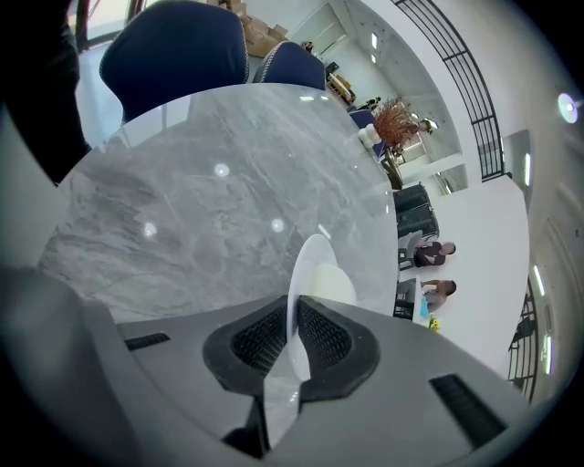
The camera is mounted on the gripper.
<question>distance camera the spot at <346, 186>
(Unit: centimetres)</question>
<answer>29.6 centimetres</answer>
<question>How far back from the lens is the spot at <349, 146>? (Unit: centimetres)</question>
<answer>38.8 centimetres</answer>
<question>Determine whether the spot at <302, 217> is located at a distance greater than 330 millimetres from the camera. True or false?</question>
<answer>False</answer>
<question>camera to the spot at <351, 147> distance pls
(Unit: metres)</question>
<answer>0.403 metres</answer>
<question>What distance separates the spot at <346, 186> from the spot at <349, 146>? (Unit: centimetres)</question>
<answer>20.2 centimetres</answer>
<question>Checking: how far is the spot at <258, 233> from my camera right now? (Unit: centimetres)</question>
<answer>14.7 centimetres</answer>
